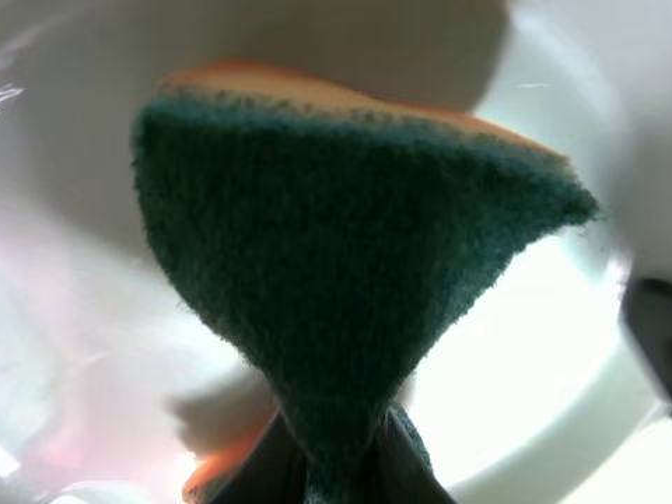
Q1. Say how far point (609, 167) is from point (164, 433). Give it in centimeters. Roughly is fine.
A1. They're about 13 centimeters apart.

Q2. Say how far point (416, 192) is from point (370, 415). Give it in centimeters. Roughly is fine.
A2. They're about 3 centimeters apart.

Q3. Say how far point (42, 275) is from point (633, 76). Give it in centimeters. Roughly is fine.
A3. They're about 12 centimeters apart.

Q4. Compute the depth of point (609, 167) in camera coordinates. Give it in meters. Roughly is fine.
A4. Depth: 0.10 meters.

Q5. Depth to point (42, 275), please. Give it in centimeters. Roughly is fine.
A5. It's about 9 centimeters away.

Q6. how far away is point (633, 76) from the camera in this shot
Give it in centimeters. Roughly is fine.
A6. Somewhere near 9 centimeters.

